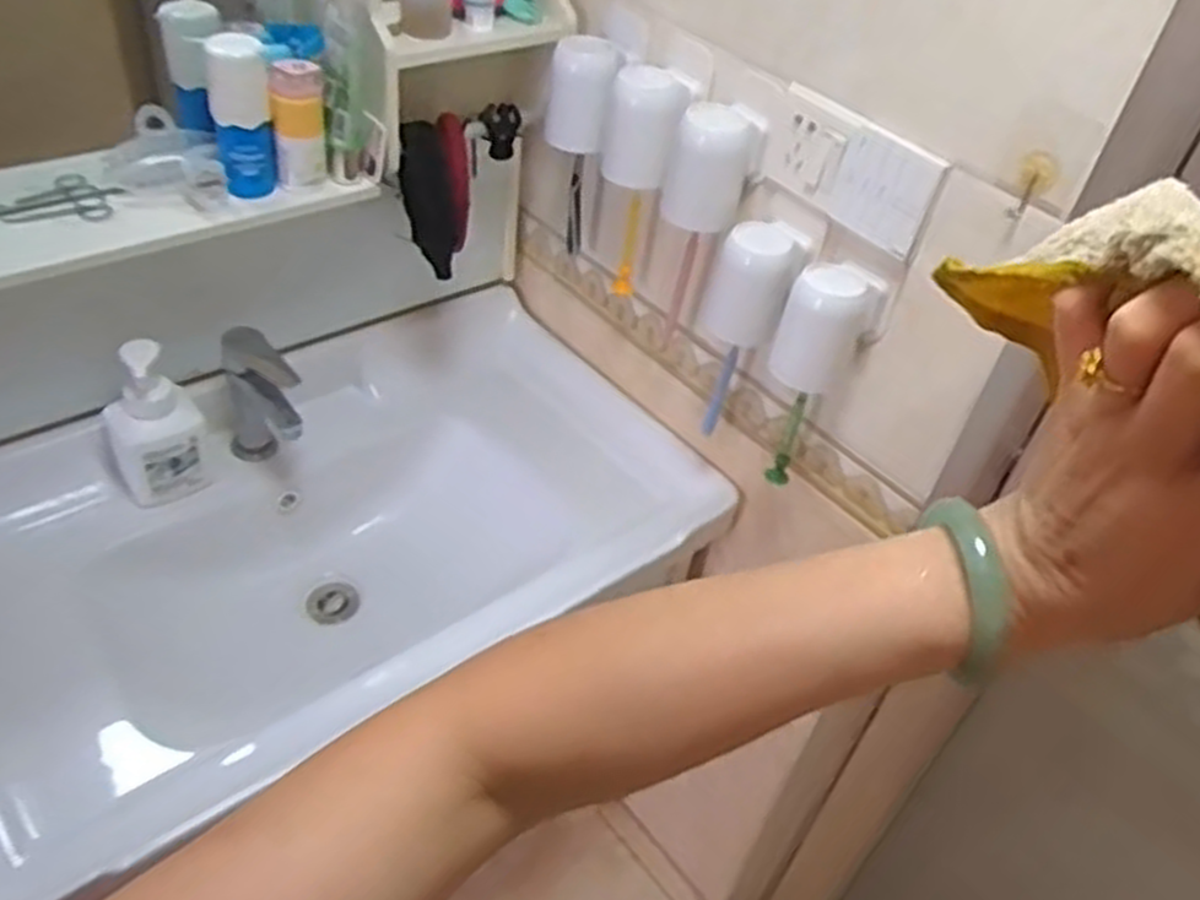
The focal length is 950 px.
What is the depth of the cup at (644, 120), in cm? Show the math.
Edges: (659, 67), (622, 187)
Actual size ≈ 12.5 cm
Size in the image = √((659 − 622)² + (187 − 67)²) = 126 px
Depth = focal length × actual size / size in the image = 950 × 12.5 / 126 = 94.2 cm
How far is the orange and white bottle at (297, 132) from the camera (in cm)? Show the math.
Edges: (294, 58), (299, 188)
Actual size ≈ 12.4 cm
Size in the image = √((299 − 294)² + (188 − 58)²) = 130 px
Depth = focal length × actual size / size in the image = 950 × 12.4 / 130 = 90.6 cm
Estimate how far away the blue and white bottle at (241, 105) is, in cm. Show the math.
Edges: (232, 32), (248, 199)
Actual size ≈ 15.6 cm
Size in the image = √((248 − 232)² + (199 − 32)²) = 168 px
Depth = focal length × actual size / size in the image = 950 × 15.6 / 168 = 88.2 cm
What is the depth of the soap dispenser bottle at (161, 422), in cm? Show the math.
Edges: (127, 341), (180, 498)
Actual size ≈ 16.8 cm
Size in the image = √((180 − 127)² + (498 − 341)²) = 166 px
Depth = focal length × actual size / size in the image = 950 × 16.8 / 166 = 96.1 cm
